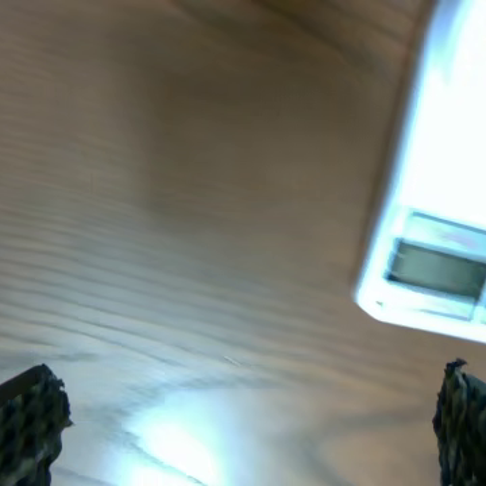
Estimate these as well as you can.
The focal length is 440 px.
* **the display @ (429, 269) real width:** 0.8 in
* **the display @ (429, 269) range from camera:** 9.4 in
